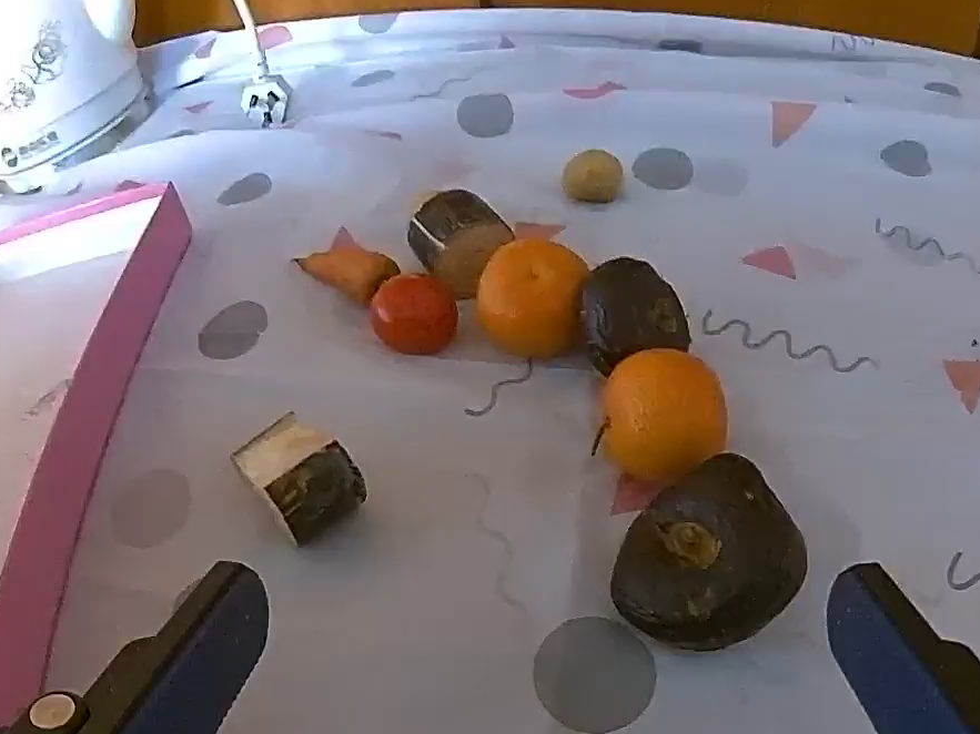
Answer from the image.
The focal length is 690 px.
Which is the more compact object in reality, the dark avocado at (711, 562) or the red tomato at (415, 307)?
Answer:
the red tomato
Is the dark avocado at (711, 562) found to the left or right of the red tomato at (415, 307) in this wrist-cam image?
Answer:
right
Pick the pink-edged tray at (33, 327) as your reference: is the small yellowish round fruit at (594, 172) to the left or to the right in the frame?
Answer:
right
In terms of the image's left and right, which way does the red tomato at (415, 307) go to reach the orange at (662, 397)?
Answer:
right
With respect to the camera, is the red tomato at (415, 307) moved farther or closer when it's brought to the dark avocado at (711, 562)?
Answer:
closer
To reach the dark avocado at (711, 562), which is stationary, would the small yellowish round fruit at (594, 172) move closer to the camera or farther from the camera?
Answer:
closer
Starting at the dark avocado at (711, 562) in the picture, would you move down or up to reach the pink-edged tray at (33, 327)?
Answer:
up
